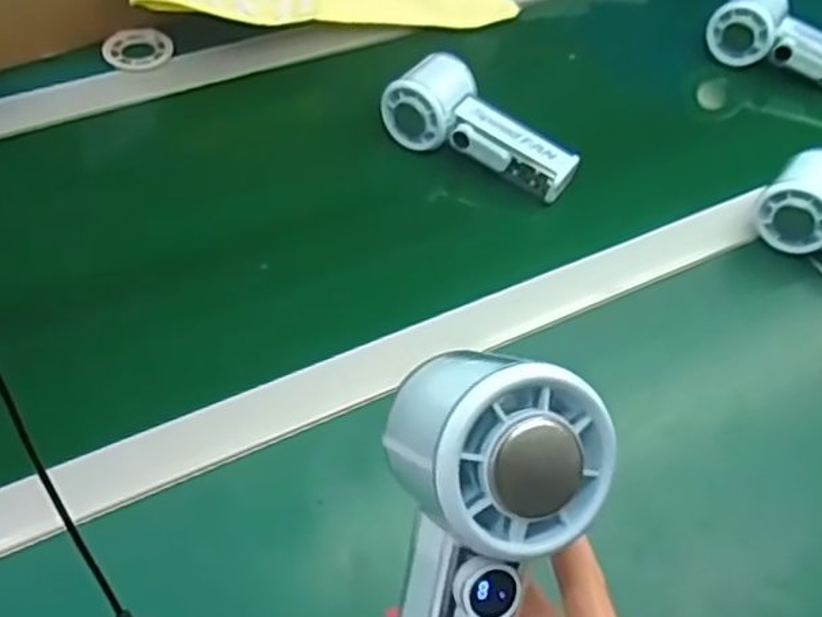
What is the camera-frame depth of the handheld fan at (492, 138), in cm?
62.5
